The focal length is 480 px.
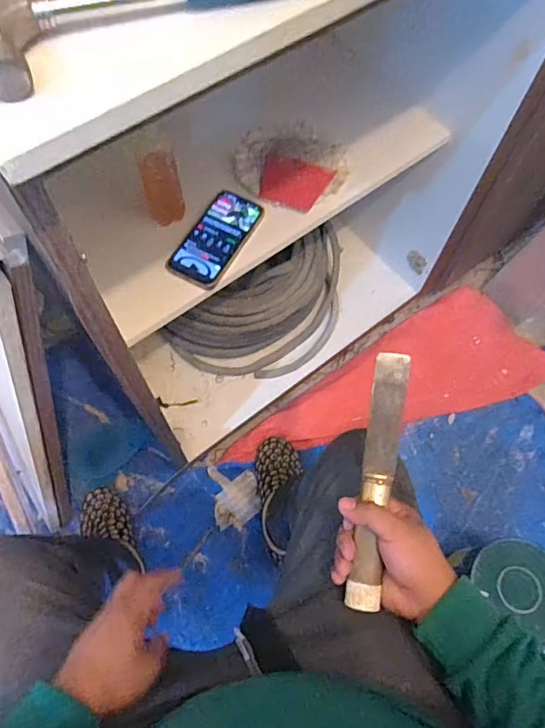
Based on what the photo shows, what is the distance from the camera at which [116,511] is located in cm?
98.0

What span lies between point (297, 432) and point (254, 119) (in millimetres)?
620

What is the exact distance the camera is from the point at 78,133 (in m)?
0.270

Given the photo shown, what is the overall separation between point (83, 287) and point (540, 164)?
104.3cm

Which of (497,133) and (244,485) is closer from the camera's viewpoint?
(497,133)

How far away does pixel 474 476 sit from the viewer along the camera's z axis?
3.532ft

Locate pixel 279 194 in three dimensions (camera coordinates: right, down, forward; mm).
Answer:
(11, -263, 780)

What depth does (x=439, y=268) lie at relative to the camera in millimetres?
1094

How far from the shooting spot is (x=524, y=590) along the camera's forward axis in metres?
0.793

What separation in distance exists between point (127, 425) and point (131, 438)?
0.031m

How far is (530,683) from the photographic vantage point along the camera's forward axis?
35.9 centimetres

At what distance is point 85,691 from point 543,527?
0.982 m

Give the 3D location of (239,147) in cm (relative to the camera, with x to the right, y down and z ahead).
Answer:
(-5.4, -34.6, 80.8)

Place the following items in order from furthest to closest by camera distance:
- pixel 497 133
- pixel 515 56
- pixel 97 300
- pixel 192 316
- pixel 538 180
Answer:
pixel 538 180
pixel 192 316
pixel 497 133
pixel 515 56
pixel 97 300

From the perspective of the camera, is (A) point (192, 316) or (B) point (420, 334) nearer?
(A) point (192, 316)

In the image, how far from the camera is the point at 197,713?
1.120 ft

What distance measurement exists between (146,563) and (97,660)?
0.584 m

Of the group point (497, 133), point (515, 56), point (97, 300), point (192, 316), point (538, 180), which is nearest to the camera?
point (97, 300)

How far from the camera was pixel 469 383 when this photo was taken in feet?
3.840

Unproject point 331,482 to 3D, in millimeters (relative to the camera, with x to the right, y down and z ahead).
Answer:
(71, 143, 568)

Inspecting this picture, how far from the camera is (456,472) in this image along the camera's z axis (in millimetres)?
1079

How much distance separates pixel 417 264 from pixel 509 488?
53.9 cm
